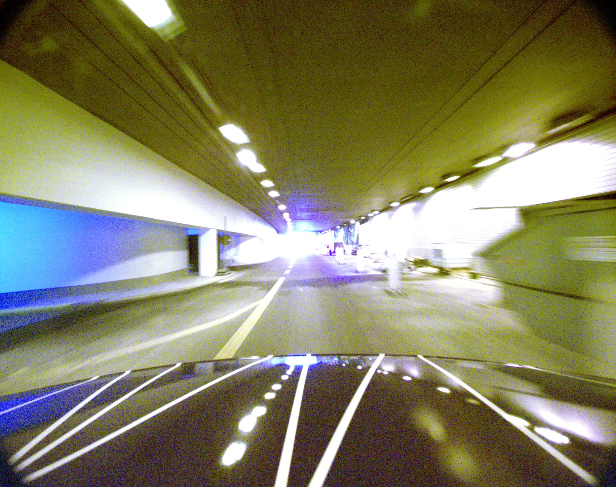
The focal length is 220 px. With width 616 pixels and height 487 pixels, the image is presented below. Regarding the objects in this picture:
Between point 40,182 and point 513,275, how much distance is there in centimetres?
825

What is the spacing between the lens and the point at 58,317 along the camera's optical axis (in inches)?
228

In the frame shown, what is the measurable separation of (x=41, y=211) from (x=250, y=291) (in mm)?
5462

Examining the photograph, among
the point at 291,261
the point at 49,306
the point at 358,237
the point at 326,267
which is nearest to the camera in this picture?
the point at 49,306

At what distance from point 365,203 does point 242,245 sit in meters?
10.7

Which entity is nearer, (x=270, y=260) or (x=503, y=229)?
(x=503, y=229)

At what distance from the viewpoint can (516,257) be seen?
11.7 feet

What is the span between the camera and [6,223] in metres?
6.14

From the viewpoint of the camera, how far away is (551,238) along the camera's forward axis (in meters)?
3.03

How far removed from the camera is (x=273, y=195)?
1131 centimetres

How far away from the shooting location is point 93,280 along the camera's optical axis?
7059 mm

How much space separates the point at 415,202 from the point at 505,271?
11.6m

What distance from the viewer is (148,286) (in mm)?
8443

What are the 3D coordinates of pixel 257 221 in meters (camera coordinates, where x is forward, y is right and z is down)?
(20.35, -4.89, -2.34)

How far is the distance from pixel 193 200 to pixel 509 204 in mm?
11805

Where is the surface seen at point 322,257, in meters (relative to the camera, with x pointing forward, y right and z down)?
(25.15, 1.56, 1.30)

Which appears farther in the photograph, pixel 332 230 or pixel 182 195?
pixel 332 230

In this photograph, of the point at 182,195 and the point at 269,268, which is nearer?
the point at 182,195

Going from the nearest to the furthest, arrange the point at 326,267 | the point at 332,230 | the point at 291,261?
the point at 326,267 → the point at 291,261 → the point at 332,230

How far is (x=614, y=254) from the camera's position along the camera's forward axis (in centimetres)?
242

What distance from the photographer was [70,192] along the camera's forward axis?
166 inches

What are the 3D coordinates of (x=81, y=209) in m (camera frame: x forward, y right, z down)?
(4.41, -4.65, -0.75)

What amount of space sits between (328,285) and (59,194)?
24.7ft
